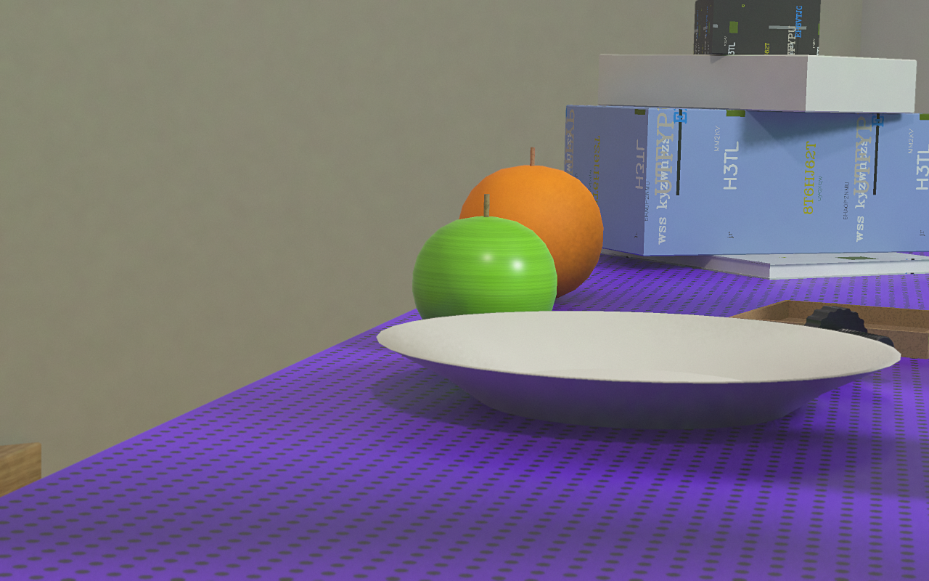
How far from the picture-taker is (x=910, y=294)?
1125 mm

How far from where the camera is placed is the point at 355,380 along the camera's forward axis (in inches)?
29.45

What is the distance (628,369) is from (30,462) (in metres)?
3.261

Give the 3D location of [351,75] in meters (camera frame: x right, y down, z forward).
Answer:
(-0.255, -0.487, 4.256)

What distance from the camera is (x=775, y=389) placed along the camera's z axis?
0.632 meters

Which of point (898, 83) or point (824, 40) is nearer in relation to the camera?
point (898, 83)

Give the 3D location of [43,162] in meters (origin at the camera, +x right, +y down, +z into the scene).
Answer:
(-0.863, -0.262, 3.855)

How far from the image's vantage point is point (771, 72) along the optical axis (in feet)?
4.005

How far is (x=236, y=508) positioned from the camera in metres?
0.518

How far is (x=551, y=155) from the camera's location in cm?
460.7

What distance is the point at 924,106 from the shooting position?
16.429 ft

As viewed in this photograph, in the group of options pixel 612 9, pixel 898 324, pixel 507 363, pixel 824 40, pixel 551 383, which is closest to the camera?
pixel 551 383

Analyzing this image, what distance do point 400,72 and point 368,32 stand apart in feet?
0.413

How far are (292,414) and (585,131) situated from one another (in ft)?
2.167

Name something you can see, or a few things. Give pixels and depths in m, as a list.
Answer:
- plate [637, 359]: 0.774 m

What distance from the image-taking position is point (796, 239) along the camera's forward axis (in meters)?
1.266

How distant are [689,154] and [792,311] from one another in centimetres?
27.9

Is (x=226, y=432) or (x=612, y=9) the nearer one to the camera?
(x=226, y=432)
